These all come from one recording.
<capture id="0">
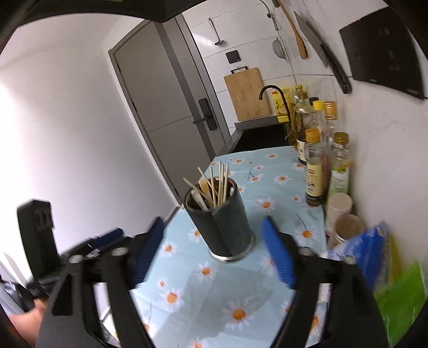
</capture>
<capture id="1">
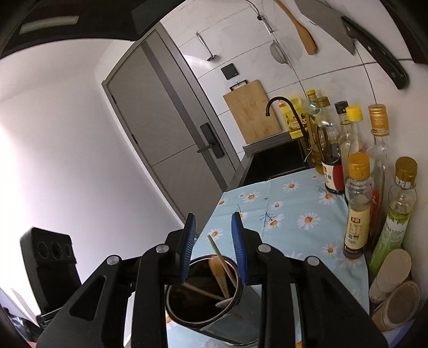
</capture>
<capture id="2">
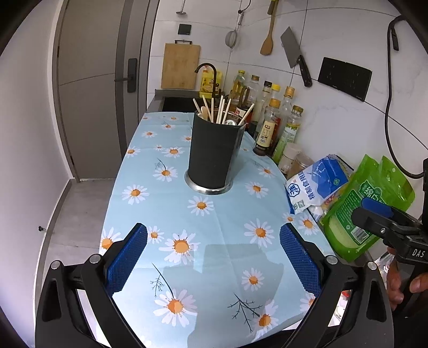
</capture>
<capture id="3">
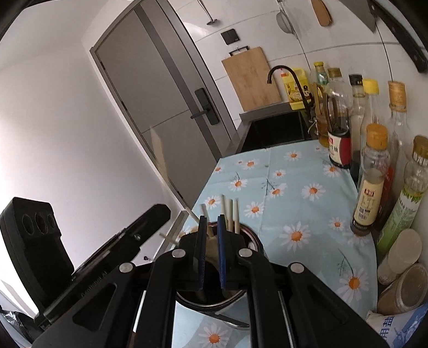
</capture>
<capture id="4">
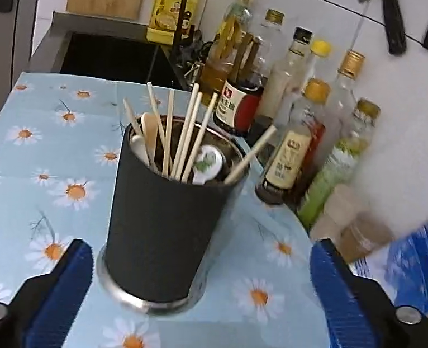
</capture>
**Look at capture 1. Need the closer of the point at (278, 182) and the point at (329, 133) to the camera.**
The point at (329, 133), it seems.

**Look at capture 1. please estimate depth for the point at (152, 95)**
Approximately 117 centimeters.

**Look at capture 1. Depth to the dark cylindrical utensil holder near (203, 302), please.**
Looks like 18 centimeters.

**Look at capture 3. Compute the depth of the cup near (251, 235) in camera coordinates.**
It's roughly 16 centimeters from the lens.

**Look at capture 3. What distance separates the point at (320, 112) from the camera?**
41 centimeters from the camera.

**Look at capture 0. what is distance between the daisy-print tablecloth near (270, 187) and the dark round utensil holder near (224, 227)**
About 28 centimeters.

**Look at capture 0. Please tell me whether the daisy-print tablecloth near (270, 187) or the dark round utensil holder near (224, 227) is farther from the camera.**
The daisy-print tablecloth is deeper.

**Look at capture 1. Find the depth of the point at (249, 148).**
107 centimeters, roughly.

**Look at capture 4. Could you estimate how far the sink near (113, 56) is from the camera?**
108 centimeters, roughly.

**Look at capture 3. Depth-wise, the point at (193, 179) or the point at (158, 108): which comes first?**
The point at (158, 108) is closer to the camera.

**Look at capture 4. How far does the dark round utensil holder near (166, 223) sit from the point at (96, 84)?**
Approximately 56 centimeters.

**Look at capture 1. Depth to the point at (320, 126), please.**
32 centimeters, roughly.

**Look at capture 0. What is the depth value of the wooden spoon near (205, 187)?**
Estimated at 35 centimeters.

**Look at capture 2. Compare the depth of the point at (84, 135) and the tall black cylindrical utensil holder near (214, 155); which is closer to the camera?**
That's the tall black cylindrical utensil holder near (214, 155).

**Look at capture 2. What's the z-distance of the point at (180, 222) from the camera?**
The camera is 30 centimeters from the point at (180, 222).

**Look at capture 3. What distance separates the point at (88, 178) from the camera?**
Estimated at 108 centimeters.

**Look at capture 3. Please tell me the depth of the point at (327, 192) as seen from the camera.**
Depth: 33 centimeters.

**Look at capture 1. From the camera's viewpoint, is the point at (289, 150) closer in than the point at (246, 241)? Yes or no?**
No

